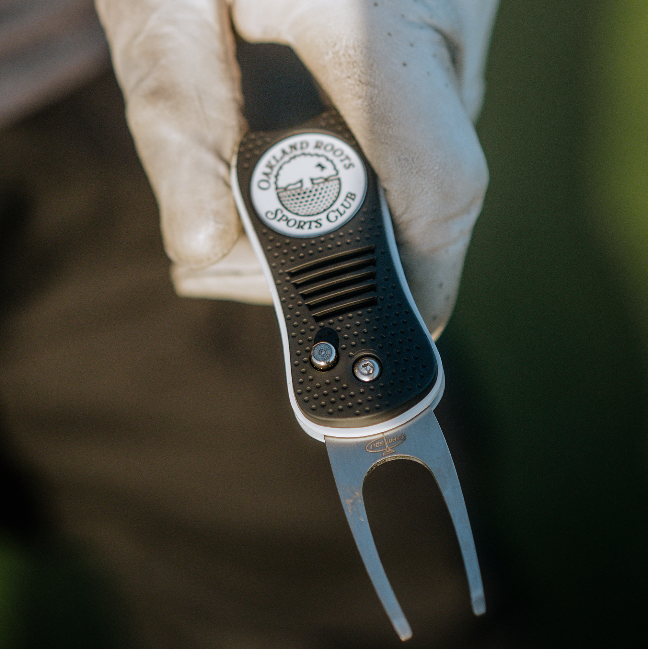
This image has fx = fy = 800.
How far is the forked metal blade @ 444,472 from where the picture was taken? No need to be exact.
Roughly 6in from the viewpoint.

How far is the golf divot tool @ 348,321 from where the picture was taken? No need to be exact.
Roughly 7in from the viewpoint.

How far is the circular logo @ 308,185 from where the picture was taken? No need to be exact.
Roughly 7in from the viewpoint.

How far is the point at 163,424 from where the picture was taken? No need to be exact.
Roughly 9in from the viewpoint.

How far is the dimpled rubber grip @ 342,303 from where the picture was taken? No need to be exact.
Roughly 7in from the viewpoint.

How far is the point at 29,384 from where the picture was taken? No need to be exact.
Roughly 9in from the viewpoint.

